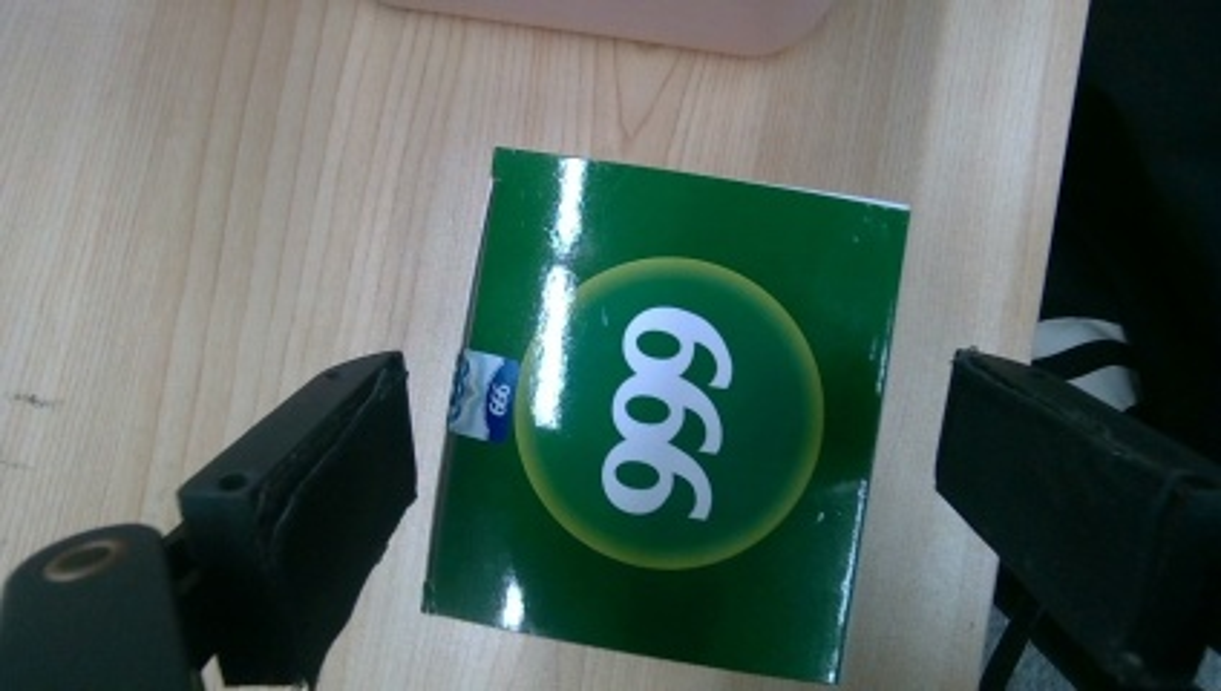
Not the length, the width: how wide is the green carton at [672, 375]? [centimeters] Answer in JSON.
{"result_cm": 7.5}

